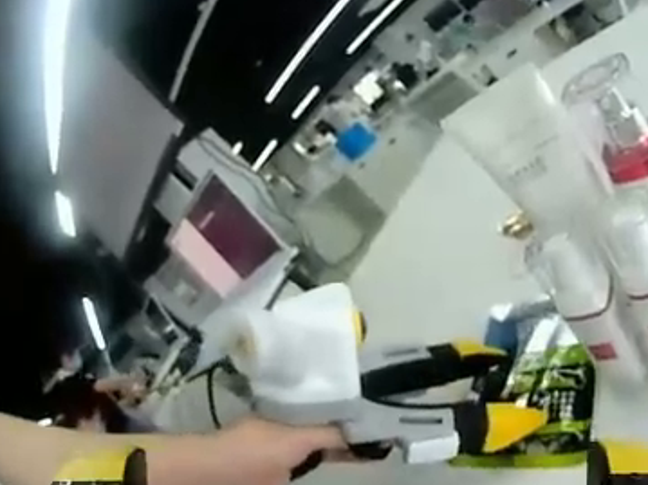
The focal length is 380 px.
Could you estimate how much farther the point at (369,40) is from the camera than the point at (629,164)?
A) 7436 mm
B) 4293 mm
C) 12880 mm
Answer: B)
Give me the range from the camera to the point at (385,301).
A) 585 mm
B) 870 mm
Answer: A)
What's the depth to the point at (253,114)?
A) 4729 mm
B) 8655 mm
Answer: A)
